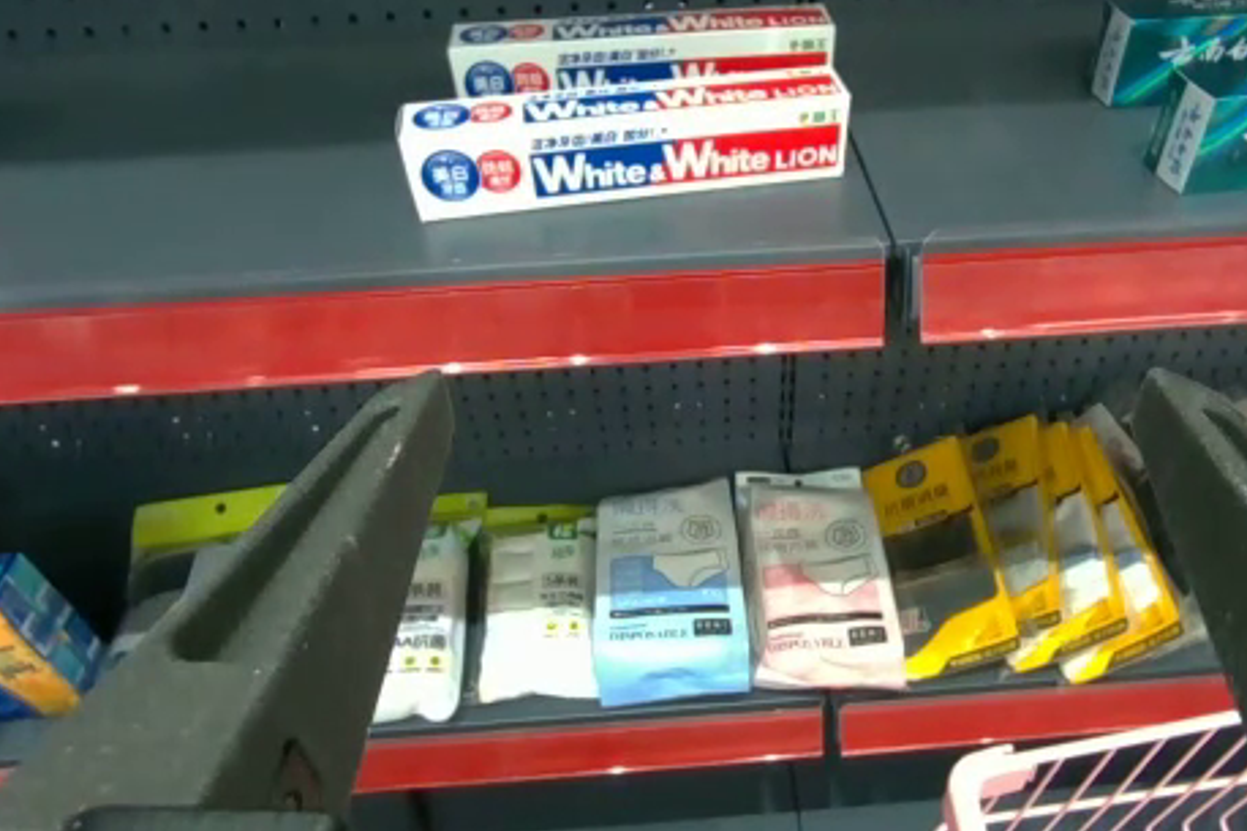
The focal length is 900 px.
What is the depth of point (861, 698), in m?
0.695
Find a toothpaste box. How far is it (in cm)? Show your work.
Location: (567, 53)
Opposite edges: (450, 61), (833, 36)
Span in the image = √((833 - 450)² + (61 - 36)²) = 384 px
True span ≈ 20.6 cm
Depth = focal length · true span / span in the image = 900 · 20.6 / 384 = 48.3 cm
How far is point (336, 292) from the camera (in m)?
0.382
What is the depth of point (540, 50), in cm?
47.4
